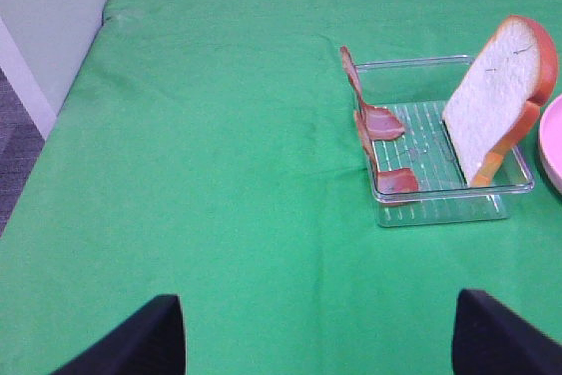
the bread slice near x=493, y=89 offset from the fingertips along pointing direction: 0.343m
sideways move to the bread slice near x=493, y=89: 0.163m right
